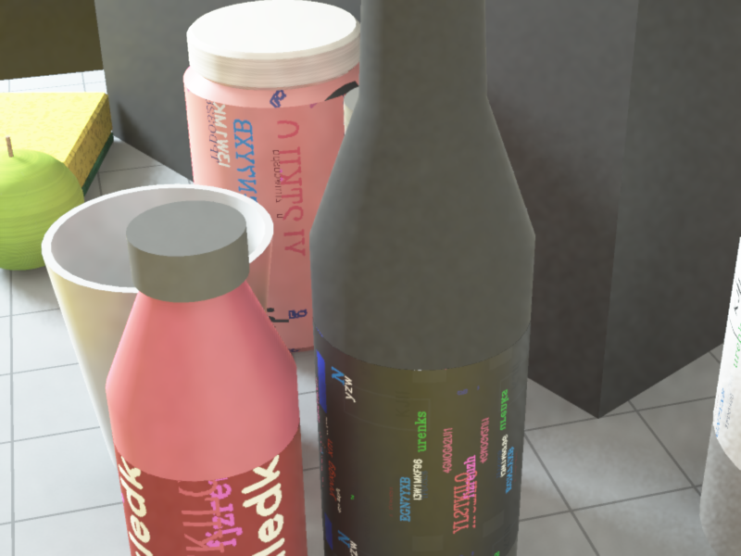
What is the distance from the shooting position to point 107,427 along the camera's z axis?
439mm

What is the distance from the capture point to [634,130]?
0.420 meters

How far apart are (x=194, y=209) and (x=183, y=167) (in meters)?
0.370

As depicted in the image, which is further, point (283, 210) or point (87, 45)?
point (87, 45)

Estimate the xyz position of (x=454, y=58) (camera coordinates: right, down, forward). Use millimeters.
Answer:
(20, -51, 283)

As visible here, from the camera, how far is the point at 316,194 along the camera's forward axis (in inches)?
18.97

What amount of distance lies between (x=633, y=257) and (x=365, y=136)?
0.185 metres

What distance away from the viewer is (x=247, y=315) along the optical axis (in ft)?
1.014

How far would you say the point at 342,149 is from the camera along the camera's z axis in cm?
30.6

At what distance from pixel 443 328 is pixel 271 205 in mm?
192

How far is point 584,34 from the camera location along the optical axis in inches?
16.39

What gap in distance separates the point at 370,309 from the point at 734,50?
21.3cm

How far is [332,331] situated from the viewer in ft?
1.035

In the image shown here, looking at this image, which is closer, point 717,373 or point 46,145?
point 717,373

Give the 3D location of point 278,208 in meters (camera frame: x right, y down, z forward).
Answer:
(-0.037, -0.027, 0.481)

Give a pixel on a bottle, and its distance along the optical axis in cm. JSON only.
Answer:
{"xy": [204, 396], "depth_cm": 30.3}

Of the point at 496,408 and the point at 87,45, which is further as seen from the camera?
the point at 87,45

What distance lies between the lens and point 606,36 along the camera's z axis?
0.409 metres
